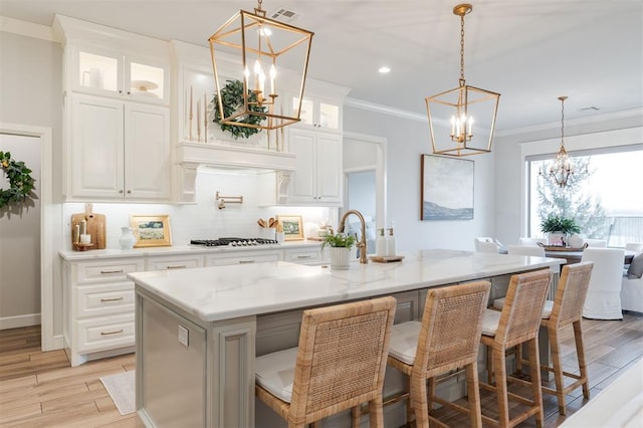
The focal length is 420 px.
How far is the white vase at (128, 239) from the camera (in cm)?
394.5
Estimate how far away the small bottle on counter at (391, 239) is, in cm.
294.7
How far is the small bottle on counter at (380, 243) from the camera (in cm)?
295.9
